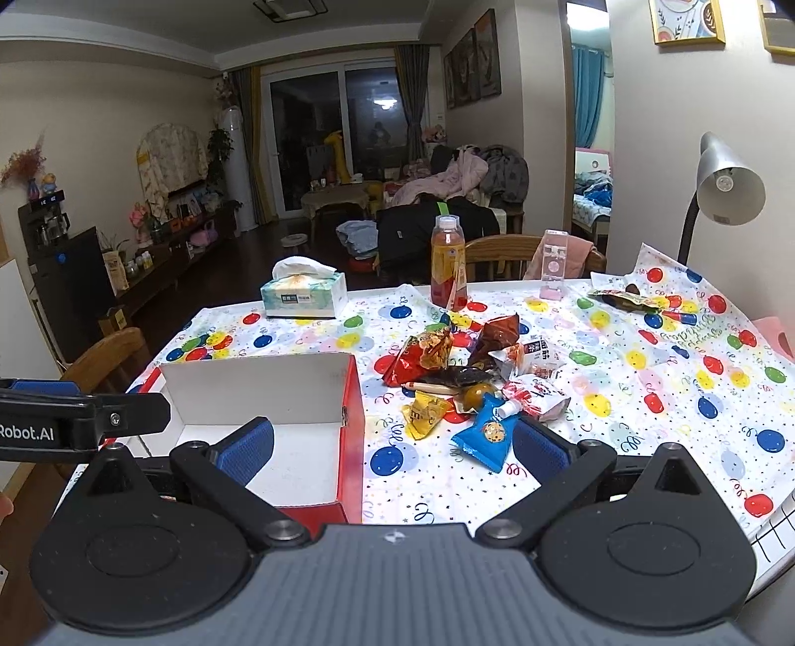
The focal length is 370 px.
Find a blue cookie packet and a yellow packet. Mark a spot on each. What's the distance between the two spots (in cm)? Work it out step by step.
Blue cookie packet: pixel (487, 440), depth ≈ 40.2 cm
Yellow packet: pixel (429, 409), depth ≈ 44.4 cm
Difference across the image ≈ 7.0 cm
Depth difference = 44.4 − 40.2 = 4.2 cm
Straight-line distance = √(difference across the image² + depth difference²) = √(7.0² + 4.2²) = 8.2 cm
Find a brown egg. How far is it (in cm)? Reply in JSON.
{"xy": [473, 395], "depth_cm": 46.7}
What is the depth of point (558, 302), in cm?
71.8
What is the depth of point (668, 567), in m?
0.037
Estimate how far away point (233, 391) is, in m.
0.449
